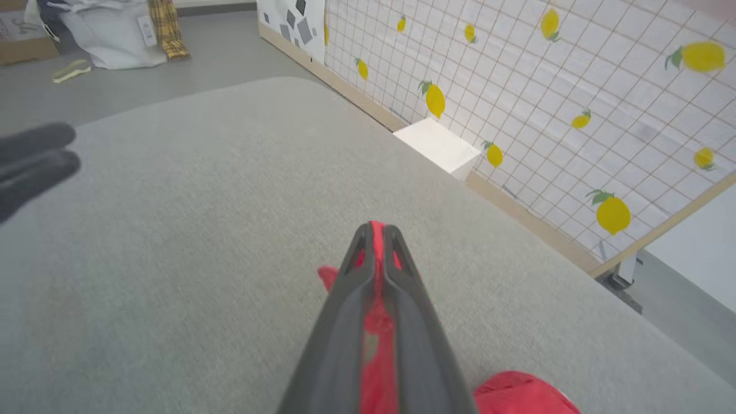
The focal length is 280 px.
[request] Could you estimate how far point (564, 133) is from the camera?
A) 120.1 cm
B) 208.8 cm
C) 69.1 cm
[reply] C) 69.1 cm
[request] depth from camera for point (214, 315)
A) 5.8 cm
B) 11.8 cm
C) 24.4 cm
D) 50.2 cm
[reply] C) 24.4 cm
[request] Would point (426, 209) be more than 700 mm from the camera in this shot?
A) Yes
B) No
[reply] B) No
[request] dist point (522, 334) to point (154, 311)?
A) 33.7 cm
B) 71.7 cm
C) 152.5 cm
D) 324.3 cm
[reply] A) 33.7 cm
